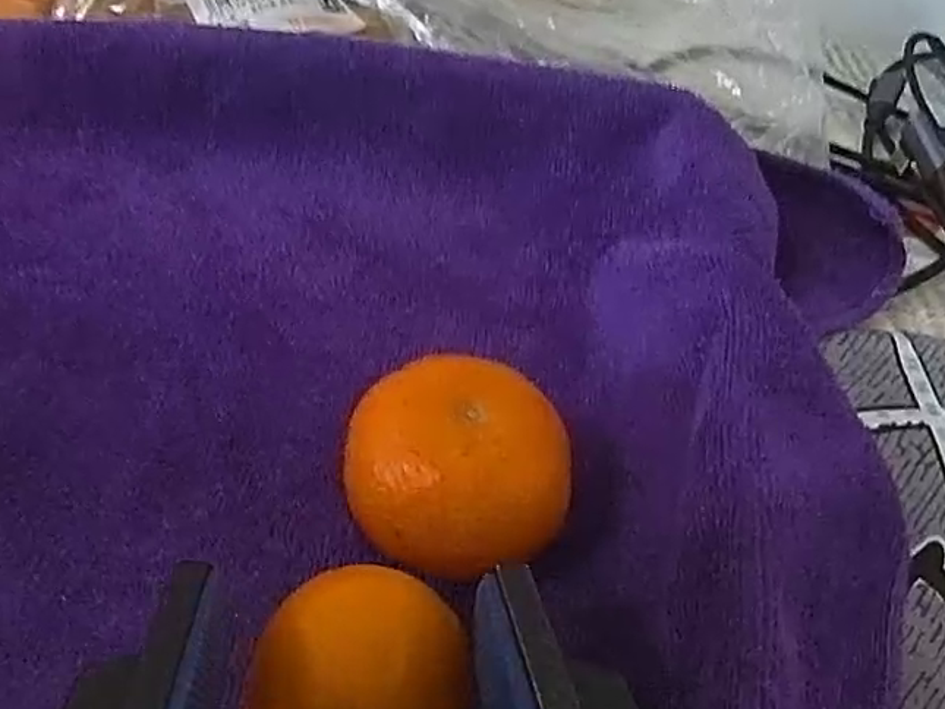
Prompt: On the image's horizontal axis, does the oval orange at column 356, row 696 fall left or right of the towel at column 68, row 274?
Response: right

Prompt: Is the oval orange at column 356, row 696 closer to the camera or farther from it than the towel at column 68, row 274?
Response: closer

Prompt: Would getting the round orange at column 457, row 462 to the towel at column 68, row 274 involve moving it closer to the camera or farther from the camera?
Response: farther

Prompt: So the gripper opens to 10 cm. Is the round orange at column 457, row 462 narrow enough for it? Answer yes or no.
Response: yes

